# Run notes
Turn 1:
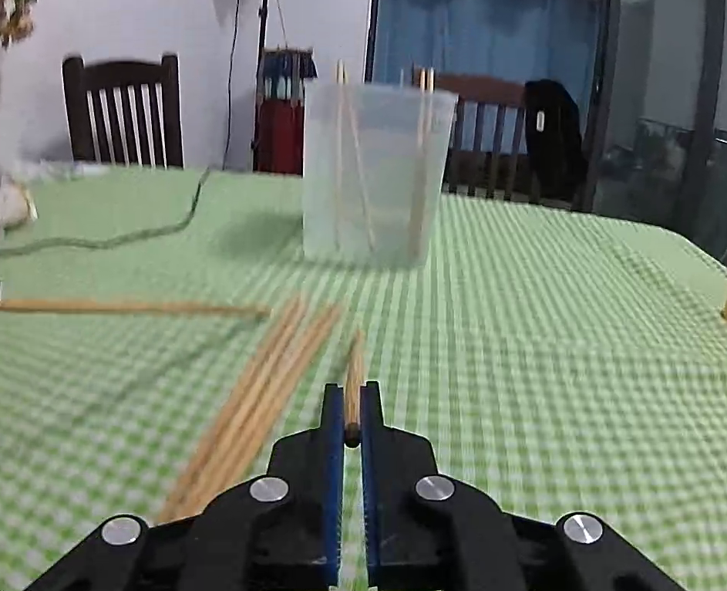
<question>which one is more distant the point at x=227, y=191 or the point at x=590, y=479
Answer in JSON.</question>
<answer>{"value": "point at x=227, y=191"}</answer>
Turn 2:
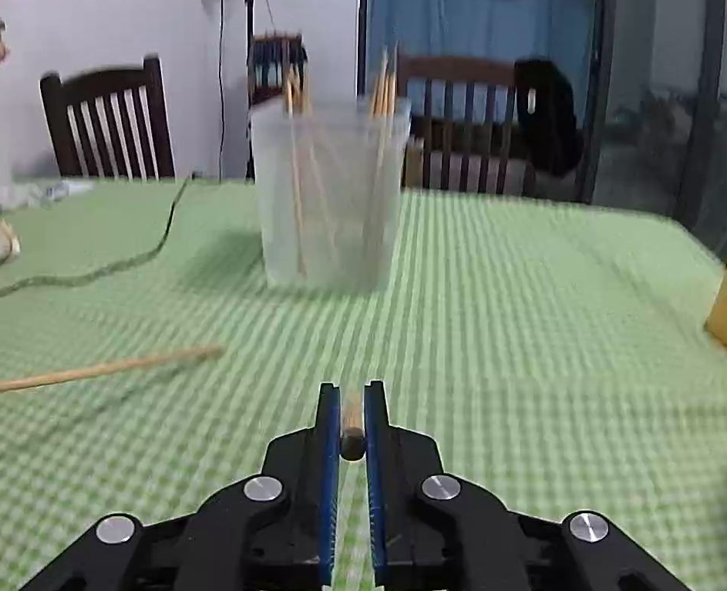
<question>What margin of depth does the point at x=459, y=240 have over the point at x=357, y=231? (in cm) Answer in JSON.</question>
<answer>{"value_cm": 15.0}</answer>
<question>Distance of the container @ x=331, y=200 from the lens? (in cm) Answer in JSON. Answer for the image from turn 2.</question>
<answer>{"value_cm": 43.0}</answer>
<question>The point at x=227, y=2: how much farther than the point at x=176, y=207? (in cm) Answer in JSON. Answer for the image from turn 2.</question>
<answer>{"value_cm": 88.8}</answer>
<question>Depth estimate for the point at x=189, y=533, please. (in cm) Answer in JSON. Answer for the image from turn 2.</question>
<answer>{"value_cm": 6.4}</answer>
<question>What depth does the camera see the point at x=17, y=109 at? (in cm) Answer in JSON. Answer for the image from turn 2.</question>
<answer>{"value_cm": 81.9}</answer>
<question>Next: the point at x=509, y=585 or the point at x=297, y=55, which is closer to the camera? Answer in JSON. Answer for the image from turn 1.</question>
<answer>{"value": "point at x=509, y=585"}</answer>
